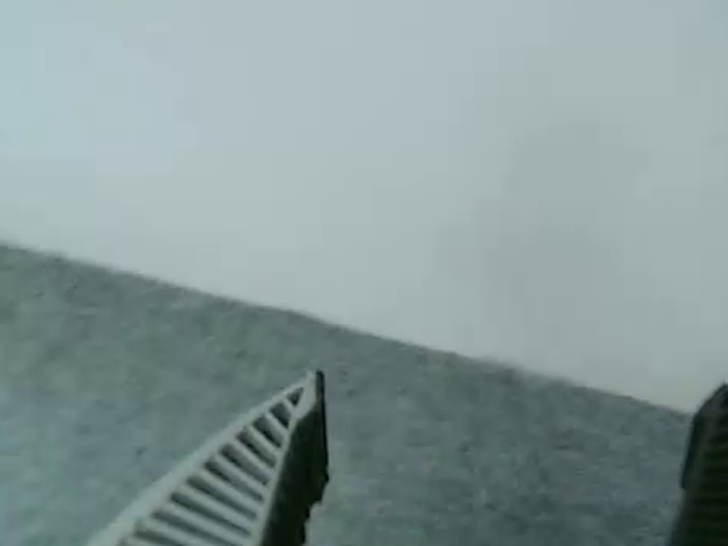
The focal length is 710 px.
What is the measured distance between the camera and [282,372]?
0.43 m

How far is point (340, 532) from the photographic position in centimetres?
37.5

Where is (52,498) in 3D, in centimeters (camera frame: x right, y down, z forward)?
(-15.0, 10.8, 35.2)

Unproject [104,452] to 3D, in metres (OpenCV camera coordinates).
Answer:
(-0.134, 0.092, 0.376)

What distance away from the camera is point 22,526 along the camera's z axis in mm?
340

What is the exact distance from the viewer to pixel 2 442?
1.208ft

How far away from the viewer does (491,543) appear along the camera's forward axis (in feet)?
1.29

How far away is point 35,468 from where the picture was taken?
362mm

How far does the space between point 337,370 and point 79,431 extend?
5.72 inches

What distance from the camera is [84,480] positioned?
0.36 m

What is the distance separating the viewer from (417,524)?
38.9cm

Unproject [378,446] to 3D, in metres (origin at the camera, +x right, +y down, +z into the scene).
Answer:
(0.008, 0.098, 0.406)

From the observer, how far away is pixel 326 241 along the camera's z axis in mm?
458
